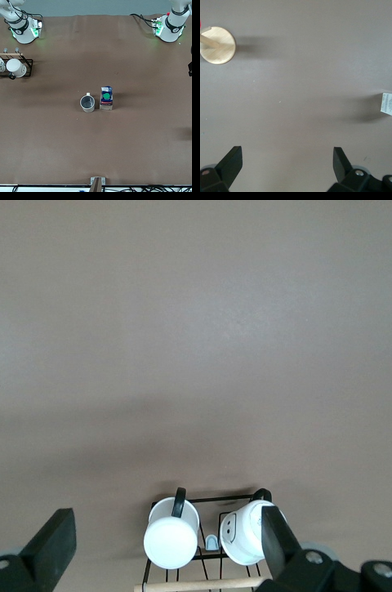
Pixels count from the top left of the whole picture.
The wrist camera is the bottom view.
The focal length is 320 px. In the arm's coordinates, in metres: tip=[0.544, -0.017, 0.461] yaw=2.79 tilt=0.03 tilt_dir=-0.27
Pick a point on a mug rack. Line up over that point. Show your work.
Mug rack: at (208, 544)
Spot straight below the gripper: (188, 399)
Offset right in the picture ≈ 0.035 m
Offset up in the picture ≈ -0.225 m
Picture right, in the arm's axes = (cos(yaw), sin(yaw)) = (cos(2.79), sin(2.79)) = (-0.939, 0.344)
Picture up, in the arm's axes = (-sin(yaw), cos(yaw)) = (-0.344, -0.939)
Move = offset right * picture right + offset up * picture up = 0.035 * (-0.939, 0.344) + (-0.225) * (-0.344, -0.939) = (0.045, 0.223) m
Goal = tip + move = (0.544, -0.017) + (0.045, 0.223) = (0.589, 0.206) m
Distance to move = sqrt(0.045^2 + 0.223^2) = 0.227 m
Lined up already (within 0.02 m)? 0.227 >= 0.02, so no
